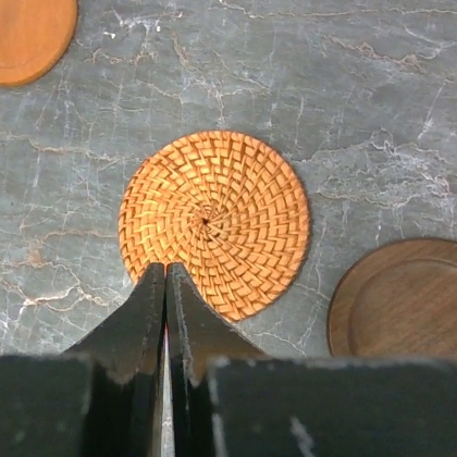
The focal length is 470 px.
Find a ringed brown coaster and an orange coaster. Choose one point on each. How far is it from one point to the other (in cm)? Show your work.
Ringed brown coaster: pixel (212, 213), depth ≈ 25.8 cm
Orange coaster: pixel (24, 14), depth ≈ 32.5 cm
Offset in the image plane ≈ 18.7 cm
Depth offset = 32.5 - 25.8 = 6.7 cm
Total distance = √(offset in the image plane² + depth offset²) = √(18.7² + 6.7²) = 19.9 cm
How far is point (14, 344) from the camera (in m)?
0.29
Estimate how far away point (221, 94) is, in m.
0.27
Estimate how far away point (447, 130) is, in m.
0.23
